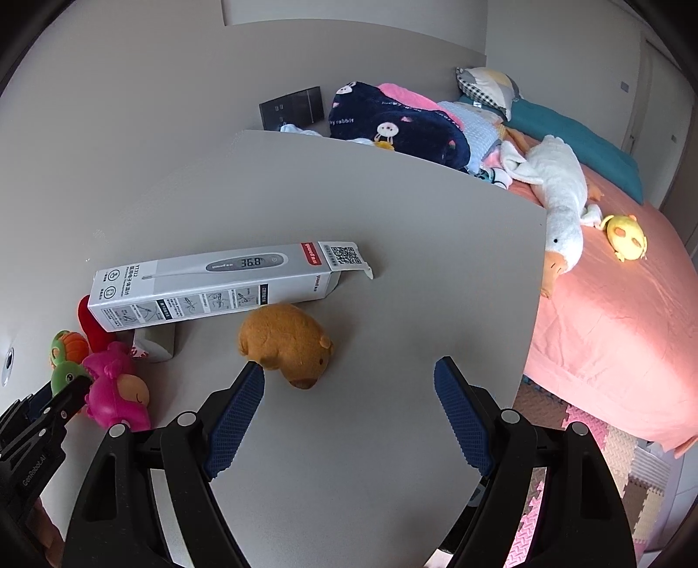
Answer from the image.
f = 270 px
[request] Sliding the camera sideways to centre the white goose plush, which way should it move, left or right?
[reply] right
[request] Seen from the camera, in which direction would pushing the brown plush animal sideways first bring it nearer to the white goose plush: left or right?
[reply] right
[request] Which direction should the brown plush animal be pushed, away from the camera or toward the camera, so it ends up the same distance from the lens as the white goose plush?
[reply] away from the camera
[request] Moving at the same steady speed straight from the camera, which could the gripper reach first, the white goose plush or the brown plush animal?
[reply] the brown plush animal
